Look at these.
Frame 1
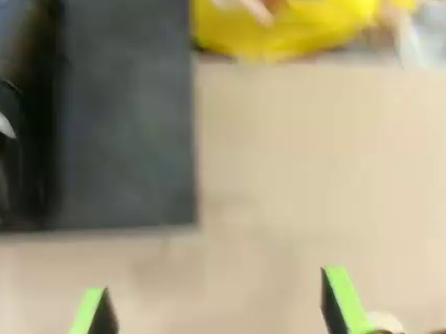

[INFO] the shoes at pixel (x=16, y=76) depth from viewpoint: 244 mm
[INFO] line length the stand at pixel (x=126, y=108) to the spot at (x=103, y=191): 76 mm
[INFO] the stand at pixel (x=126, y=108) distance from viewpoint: 328 mm
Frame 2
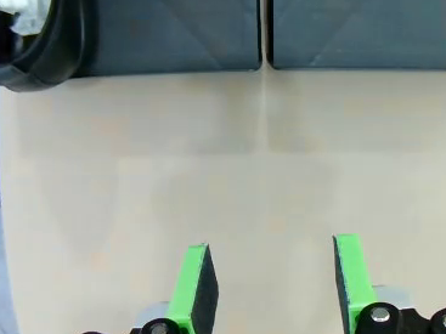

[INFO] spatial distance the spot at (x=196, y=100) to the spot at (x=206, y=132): 30 mm
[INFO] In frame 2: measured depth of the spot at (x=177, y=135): 381 mm
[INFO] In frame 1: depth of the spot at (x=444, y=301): 394 mm
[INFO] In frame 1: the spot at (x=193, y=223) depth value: 333 mm
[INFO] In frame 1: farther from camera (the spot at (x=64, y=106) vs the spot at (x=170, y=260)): the spot at (x=170, y=260)
